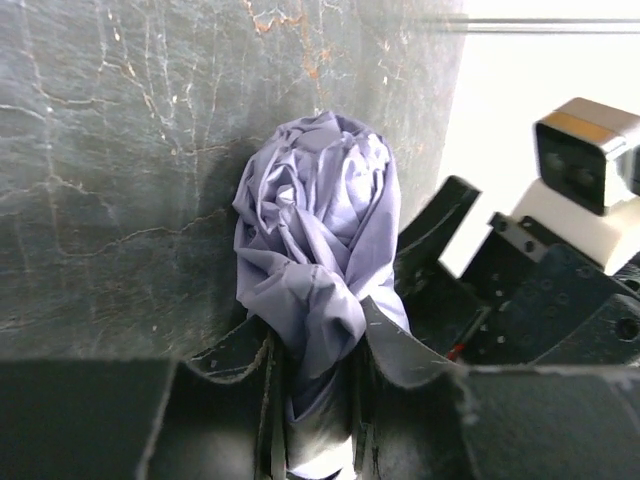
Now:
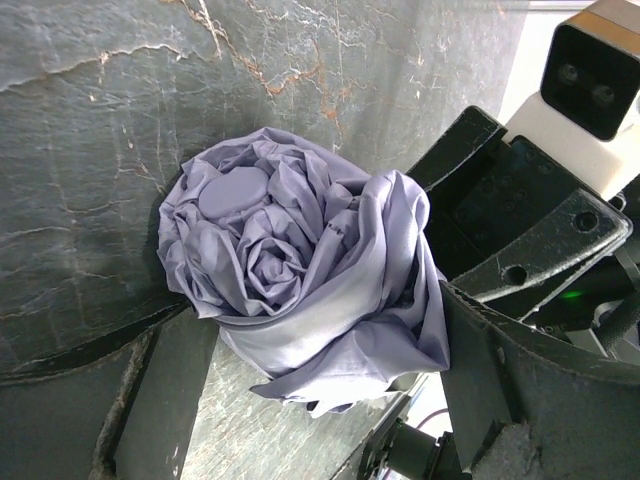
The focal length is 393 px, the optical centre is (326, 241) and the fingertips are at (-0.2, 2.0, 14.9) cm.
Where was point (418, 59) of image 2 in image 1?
[385, 44]
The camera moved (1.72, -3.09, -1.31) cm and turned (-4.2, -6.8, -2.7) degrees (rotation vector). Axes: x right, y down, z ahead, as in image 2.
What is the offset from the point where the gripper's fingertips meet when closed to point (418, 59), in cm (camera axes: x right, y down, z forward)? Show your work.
In image 1: (385, 44)
Lens distortion: small
Without the rotation = (385, 44) rotated by (4.2, 6.8, 2.7) degrees = (448, 5)
Disparity in y = 5 - 59 = -54 px
Pixels from centre = 5 - 241 = -236 px
Depth = (focal length * move down - pixels from centre * move ahead) / disparity = (393 * (-3.09) - (-236) * (-1.31)) / (-54) = (-1214.37 - 309.16) / (-54) = -1523.53 / (-54) = 28.2 cm
Right of the camera ~ 6.7 cm
Down from the camera ~ -13.1 cm
Offset = (right, down, depth) - fingertips = (6.7, -13.1, 28.2) - (-0.2, 2.0, 14.9) = (6.9, -15.1, 13.3) cm
Between the fingers? no
